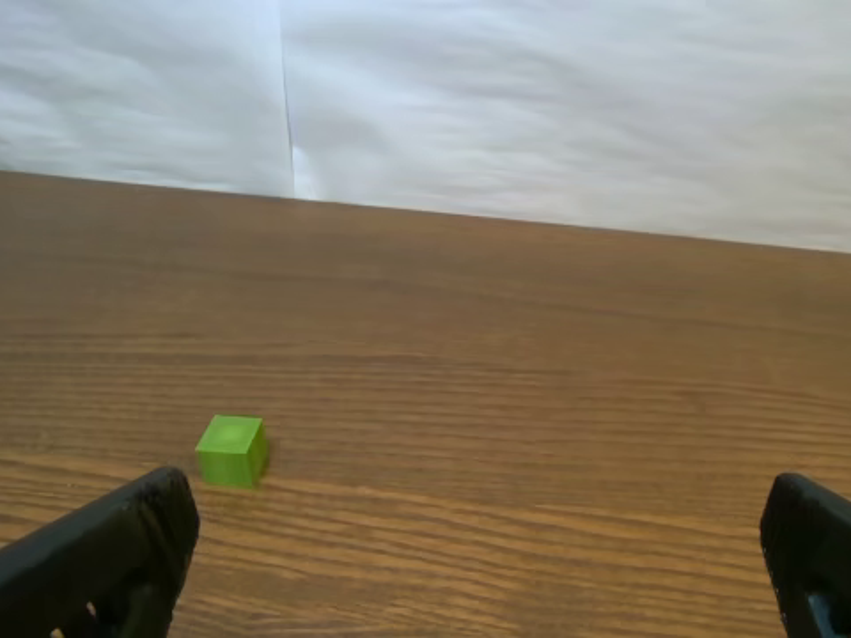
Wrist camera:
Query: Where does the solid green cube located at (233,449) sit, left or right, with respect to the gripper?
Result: left
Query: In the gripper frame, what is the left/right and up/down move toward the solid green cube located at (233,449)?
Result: 12.8 centimetres left and 12.3 centimetres down
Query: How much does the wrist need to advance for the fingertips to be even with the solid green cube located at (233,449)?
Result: 15.5 centimetres
